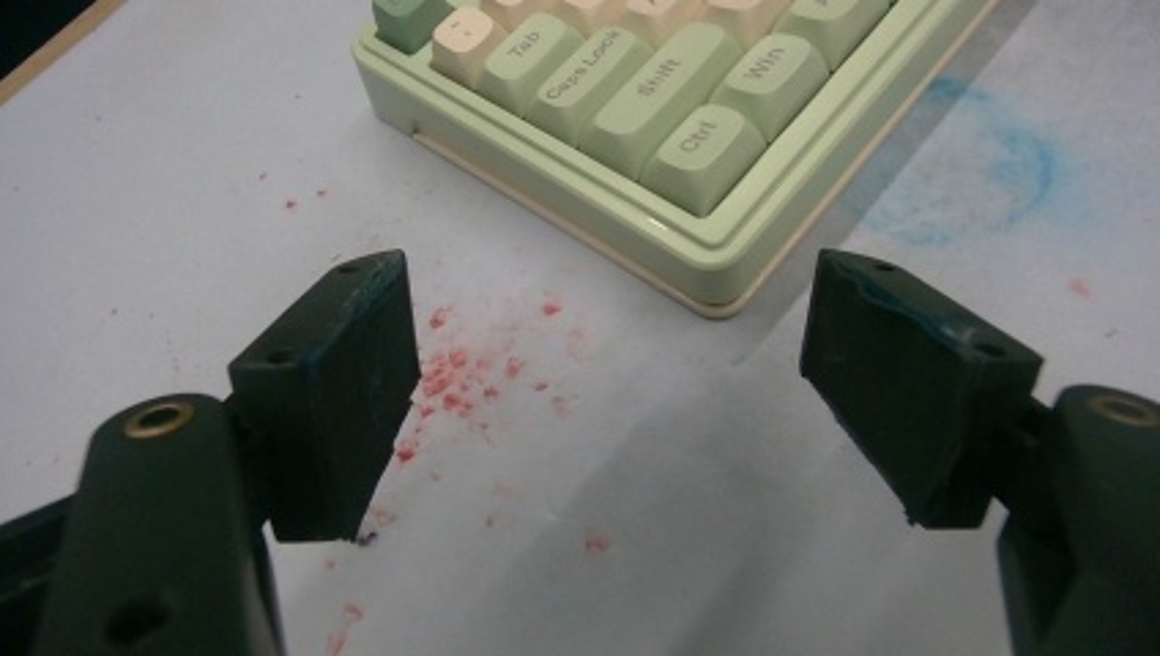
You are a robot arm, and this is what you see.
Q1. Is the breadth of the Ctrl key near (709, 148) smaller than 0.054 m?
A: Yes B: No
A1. A

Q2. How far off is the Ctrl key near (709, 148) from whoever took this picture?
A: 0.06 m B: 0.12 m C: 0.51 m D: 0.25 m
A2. B

